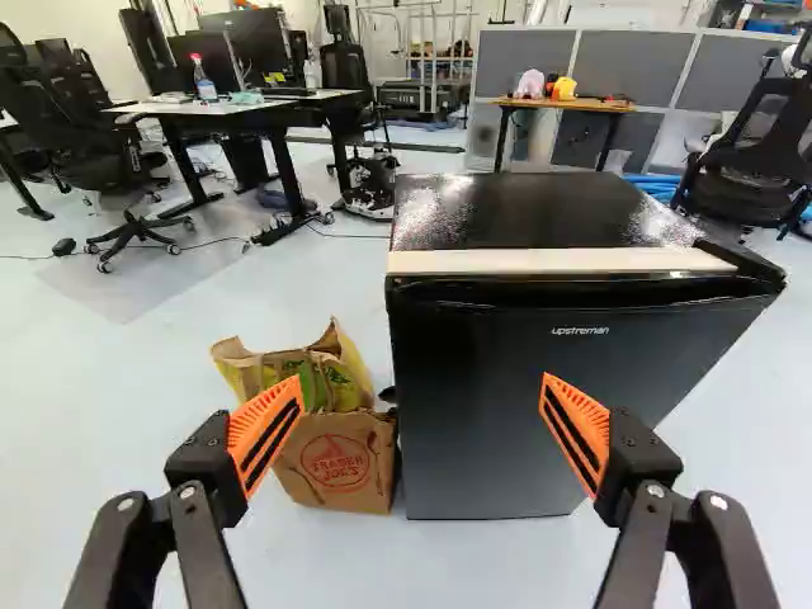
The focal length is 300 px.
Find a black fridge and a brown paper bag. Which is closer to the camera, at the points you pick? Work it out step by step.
Black fridge: pixel (523, 275), depth: about 34.2 cm
Brown paper bag: pixel (334, 463), depth: about 78.3 cm
Comparison: 34.2 < 78.3
Closer to the camera: black fridge
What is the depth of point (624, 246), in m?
0.388
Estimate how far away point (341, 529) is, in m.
0.811
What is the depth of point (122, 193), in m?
1.779
